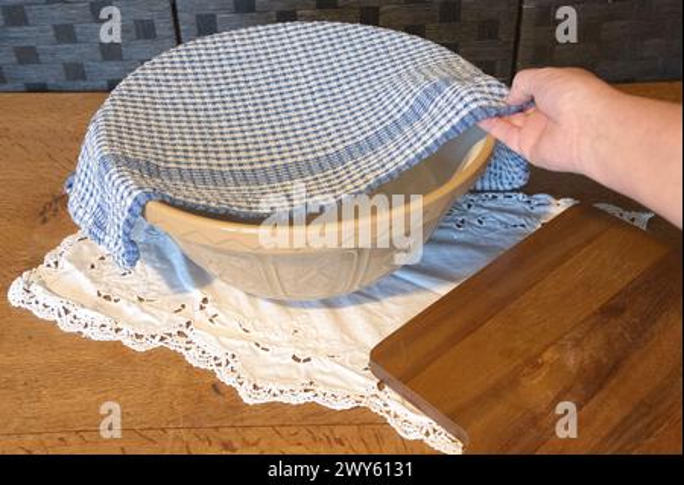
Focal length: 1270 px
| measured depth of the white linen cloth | 986 mm |
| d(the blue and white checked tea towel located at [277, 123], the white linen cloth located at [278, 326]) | 202 mm |
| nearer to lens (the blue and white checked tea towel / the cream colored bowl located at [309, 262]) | The cream colored bowl |
